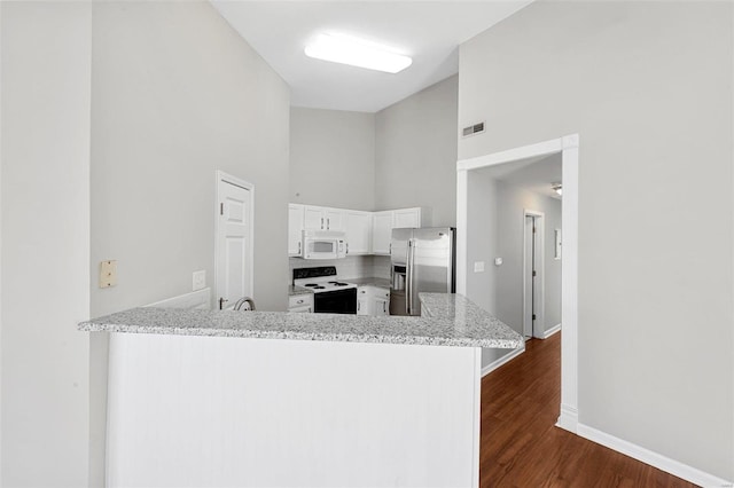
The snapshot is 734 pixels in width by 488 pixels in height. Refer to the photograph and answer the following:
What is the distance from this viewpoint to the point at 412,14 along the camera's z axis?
264cm

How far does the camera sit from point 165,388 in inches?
51.6

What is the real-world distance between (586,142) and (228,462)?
2.89 meters

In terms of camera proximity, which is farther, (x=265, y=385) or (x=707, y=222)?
(x=707, y=222)

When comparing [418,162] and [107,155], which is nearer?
[107,155]

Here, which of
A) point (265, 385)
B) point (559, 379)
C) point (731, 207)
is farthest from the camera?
point (559, 379)

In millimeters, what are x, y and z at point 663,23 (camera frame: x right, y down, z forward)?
(1844, -1373, 1923)

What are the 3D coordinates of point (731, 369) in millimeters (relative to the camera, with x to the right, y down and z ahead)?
(2000, 690, 1698)

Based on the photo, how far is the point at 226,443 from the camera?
1.29 metres

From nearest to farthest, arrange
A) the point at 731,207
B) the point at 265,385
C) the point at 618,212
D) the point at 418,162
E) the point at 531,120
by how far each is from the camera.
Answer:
the point at 265,385 → the point at 731,207 → the point at 618,212 → the point at 531,120 → the point at 418,162

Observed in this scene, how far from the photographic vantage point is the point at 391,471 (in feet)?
4.02

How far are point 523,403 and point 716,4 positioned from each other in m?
3.00

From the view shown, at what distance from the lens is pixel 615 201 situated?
212cm

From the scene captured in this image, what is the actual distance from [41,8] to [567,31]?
3169 millimetres

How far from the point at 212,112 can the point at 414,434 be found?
2481 millimetres

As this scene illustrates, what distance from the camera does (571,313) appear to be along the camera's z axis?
232cm

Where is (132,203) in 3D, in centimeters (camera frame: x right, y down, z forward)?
(-121, -21, 160)

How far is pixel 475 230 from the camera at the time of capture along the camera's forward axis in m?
3.23

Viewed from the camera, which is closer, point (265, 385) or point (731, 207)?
point (265, 385)

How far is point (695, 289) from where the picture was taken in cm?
182

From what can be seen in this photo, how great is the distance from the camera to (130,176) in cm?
159

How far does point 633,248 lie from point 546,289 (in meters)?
3.04

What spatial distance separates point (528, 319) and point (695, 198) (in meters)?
3.07
